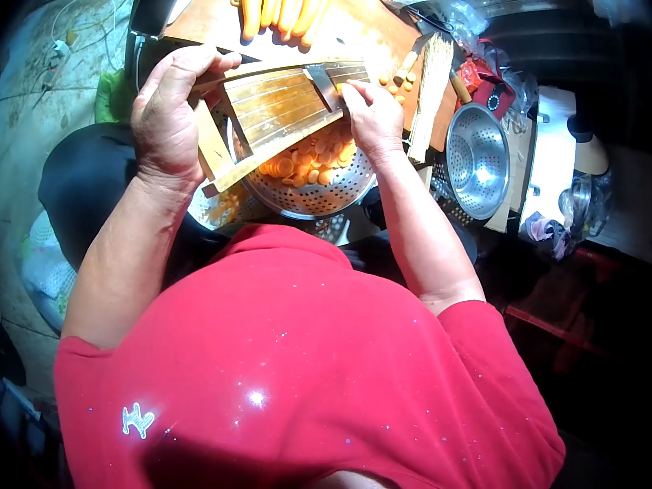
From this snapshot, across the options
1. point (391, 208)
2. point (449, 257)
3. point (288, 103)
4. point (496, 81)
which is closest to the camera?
point (288, 103)

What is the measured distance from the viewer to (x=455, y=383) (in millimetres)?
149

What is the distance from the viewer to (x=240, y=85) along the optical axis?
185mm

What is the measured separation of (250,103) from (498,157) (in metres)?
0.879

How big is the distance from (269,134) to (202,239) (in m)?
0.159

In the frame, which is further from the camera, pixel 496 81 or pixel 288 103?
pixel 496 81

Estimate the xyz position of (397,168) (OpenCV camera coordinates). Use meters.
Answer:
(0.089, -0.093, 0.292)

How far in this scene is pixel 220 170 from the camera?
0.589 ft

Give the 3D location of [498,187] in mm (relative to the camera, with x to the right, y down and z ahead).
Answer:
(609, -198, 719)

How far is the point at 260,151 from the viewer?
209mm

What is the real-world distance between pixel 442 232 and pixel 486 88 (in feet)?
2.228

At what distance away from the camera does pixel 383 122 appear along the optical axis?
11.10 inches

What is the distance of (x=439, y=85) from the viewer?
46.0 centimetres

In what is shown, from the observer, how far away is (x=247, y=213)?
0.661 metres

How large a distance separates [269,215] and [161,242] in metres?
0.506

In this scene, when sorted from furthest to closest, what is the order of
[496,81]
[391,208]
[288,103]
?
1. [496,81]
2. [391,208]
3. [288,103]

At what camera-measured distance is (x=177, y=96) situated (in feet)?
0.388

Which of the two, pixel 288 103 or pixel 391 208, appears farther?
pixel 391 208

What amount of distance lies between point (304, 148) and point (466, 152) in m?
0.611

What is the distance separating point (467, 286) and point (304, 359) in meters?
0.222

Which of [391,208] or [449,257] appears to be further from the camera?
[391,208]

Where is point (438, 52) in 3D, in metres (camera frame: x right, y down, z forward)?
(0.267, -0.463, 0.428)

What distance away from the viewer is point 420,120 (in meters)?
0.495
